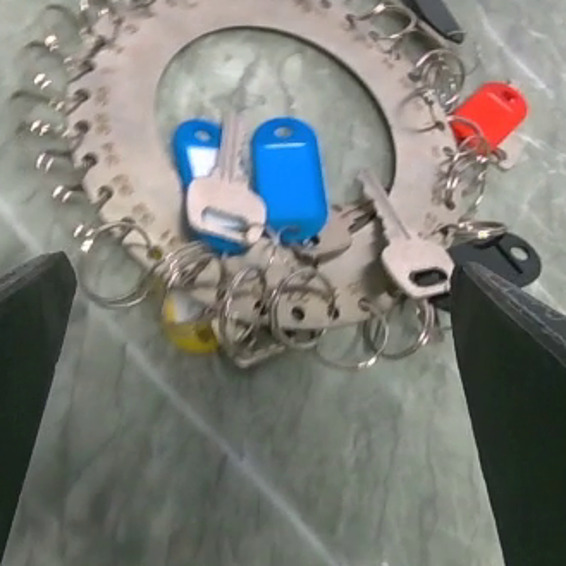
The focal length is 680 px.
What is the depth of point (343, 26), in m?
0.27
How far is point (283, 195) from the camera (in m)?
0.21
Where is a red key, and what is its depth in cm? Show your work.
Position in the image: (496, 105)
Opposite edges: (470, 98), (506, 134)
Apparent size = √((506 − 470)² + (134 − 98)²) = 51 px
True size ≈ 2.1 cm
Distance = focal length × true size / apparent size = 680 × 2.1 / 51 = 28.0 cm
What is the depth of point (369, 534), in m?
0.18
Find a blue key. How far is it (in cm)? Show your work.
Position in the image: (289, 181)
Opposite edges: (253, 185), (321, 175)
Apparent size = √((321 − 253)² + (185 − 175)²) = 69 px
True size ≈ 2.2 cm
Distance = focal length × true size / apparent size = 680 × 2.2 / 69 = 21.7 cm
